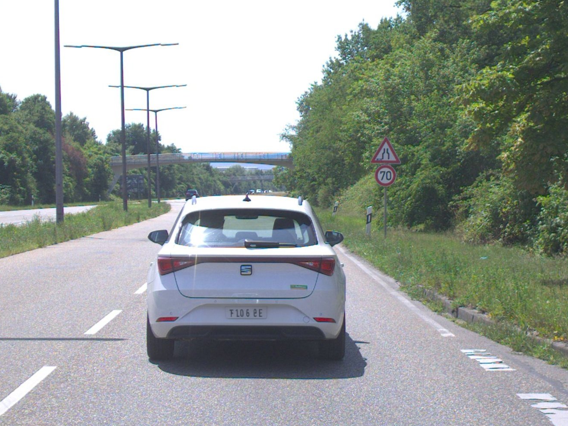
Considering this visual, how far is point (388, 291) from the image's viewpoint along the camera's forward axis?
72.9ft

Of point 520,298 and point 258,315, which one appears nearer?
point 258,315

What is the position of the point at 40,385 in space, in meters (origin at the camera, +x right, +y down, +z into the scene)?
(-1.90, 1.33, 11.53)

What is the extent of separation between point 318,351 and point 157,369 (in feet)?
4.45

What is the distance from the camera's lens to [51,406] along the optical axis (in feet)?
33.8

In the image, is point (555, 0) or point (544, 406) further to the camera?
point (555, 0)

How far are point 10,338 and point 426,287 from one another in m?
8.88

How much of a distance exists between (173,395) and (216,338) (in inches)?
22.4

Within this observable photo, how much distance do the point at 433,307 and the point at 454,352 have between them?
17.3 ft

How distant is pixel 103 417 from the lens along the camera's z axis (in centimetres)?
988

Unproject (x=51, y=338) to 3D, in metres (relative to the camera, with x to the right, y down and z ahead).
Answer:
(-2.38, 1.28, 15.14)

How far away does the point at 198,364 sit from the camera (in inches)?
466

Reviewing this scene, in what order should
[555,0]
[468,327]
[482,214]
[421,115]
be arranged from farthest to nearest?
[421,115]
[482,214]
[555,0]
[468,327]

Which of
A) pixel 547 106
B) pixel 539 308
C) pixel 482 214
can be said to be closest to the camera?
pixel 539 308

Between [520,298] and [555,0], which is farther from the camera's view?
[555,0]

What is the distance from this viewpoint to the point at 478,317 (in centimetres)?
1696

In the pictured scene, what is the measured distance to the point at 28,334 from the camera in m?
15.5

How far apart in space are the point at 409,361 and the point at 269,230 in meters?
2.27

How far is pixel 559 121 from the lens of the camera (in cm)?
2203

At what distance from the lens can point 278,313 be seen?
37.8ft

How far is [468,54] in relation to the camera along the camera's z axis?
52902mm

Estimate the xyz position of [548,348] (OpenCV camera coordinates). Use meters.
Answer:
(2.46, 1.25, 13.82)

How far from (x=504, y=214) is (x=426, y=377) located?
27252 millimetres
